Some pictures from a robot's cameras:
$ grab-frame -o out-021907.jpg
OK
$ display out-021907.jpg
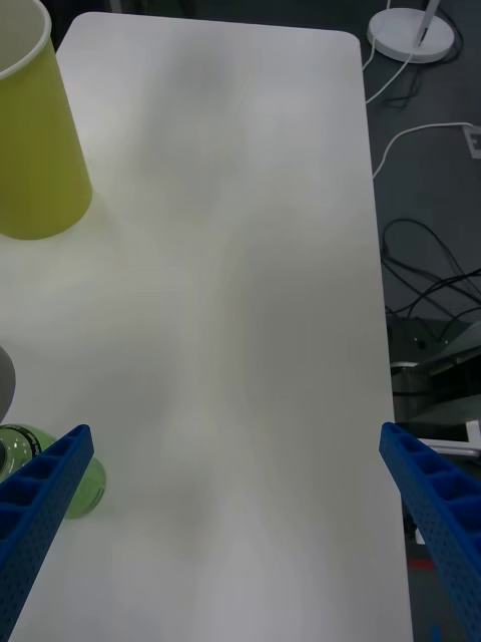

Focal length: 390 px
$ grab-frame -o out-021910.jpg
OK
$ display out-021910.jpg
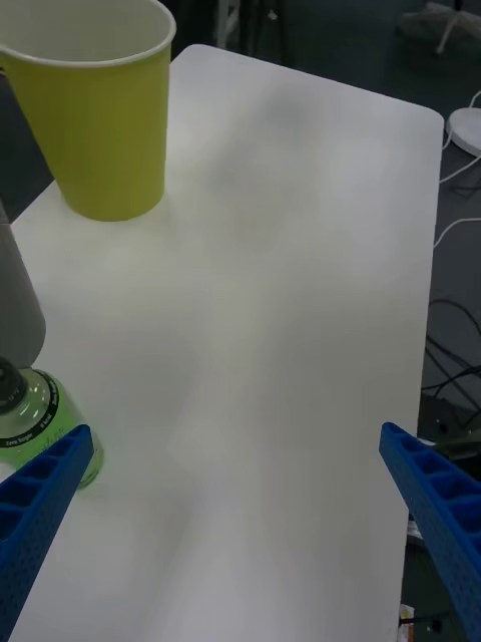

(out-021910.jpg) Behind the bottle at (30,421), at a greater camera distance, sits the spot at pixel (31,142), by 154.0 cm.
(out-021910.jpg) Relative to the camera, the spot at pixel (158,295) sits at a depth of 52.1 cm.
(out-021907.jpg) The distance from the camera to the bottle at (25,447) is 26.9 cm.
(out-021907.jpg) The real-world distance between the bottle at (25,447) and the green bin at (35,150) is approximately 34.6 cm.
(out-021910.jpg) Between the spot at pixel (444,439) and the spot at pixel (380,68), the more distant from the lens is the spot at pixel (380,68).
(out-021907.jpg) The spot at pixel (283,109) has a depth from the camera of 71.5 cm.
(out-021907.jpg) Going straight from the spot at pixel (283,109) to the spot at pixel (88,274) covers 46.7 cm.
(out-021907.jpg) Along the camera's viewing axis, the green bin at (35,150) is 44.8 cm out.
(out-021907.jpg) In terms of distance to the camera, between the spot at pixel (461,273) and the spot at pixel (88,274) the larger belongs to the spot at pixel (461,273).
